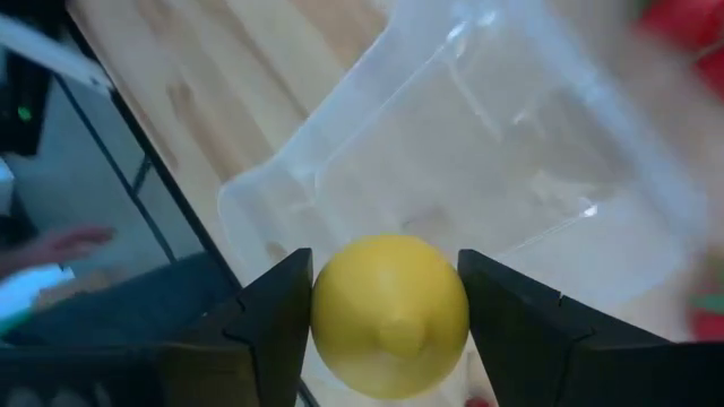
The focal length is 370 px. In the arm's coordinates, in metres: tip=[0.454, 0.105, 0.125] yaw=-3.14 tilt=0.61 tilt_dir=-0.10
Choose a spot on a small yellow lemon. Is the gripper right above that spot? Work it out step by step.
Small yellow lemon: at (390, 314)
Spot straight below the gripper: (397, 265)
Error right in the image ≈ 0.013 m
Error up in the image ≈ 0.001 m
Image right, in the arm's axes = (cos(yaw), sin(yaw)) = (cos(-3.14), sin(-3.14)) = (-1.000, -0.002)
Image up, in the arm's axes = (-sin(yaw), cos(yaw)) = (0.002, -1.000)
Move = error right × image right + error up × image up = 0.013 × (-1.000, -0.002) + 0.001 × (0.002, -1.000) = (-0.013, -0.001) m
Target = tip + move = (0.454, 0.105) + (-0.013, -0.001) = (0.441, 0.104) m
Distance to move = √((-0.013)² + (-0.001)²) = 0.013 m
Lined up (within 0.02 m)? 0.013 < 0.02, so yes
